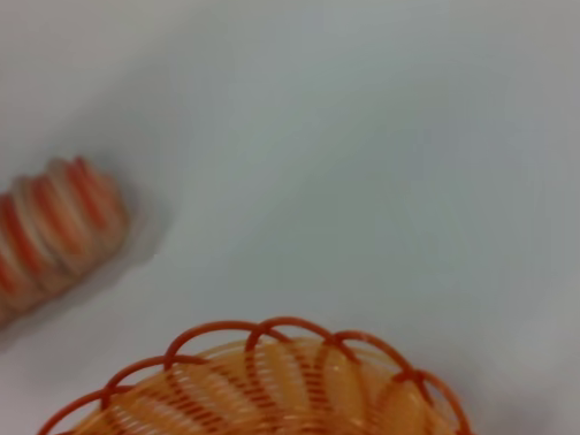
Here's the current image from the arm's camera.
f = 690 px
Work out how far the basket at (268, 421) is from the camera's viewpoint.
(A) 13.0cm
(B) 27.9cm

B

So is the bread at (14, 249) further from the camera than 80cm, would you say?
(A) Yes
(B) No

B

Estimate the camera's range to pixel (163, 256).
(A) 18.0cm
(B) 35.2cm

B

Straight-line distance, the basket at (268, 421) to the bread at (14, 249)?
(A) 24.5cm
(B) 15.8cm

B

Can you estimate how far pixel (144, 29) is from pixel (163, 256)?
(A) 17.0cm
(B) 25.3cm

A

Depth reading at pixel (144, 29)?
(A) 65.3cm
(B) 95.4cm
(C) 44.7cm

C

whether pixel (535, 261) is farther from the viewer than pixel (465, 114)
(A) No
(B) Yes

A

